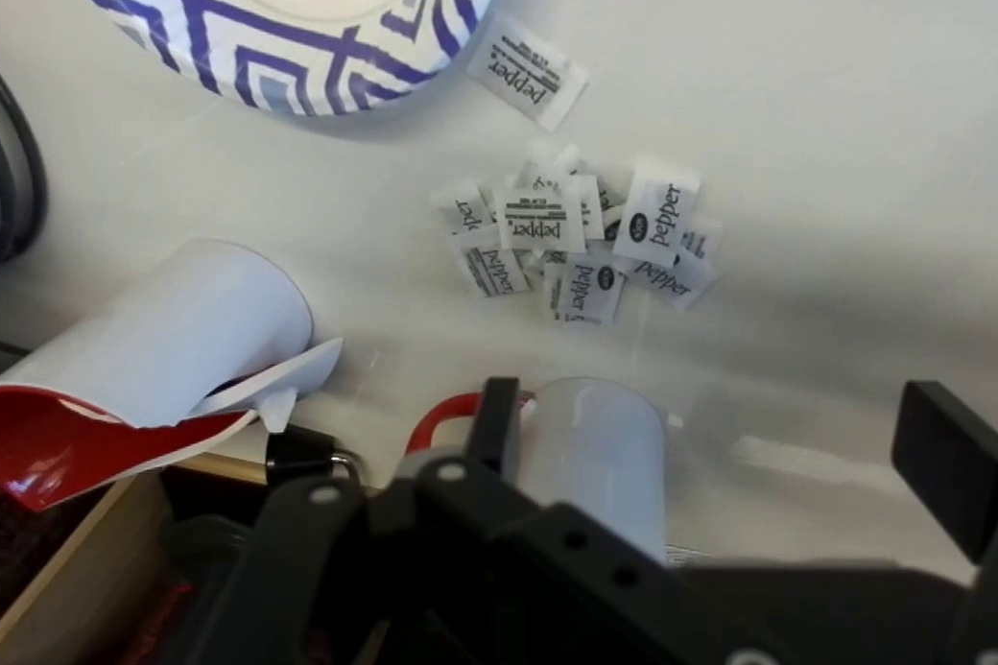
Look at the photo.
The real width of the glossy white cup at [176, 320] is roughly 6.7cm.
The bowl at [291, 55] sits 23.8cm from the camera.
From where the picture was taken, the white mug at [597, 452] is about 29.3cm away.
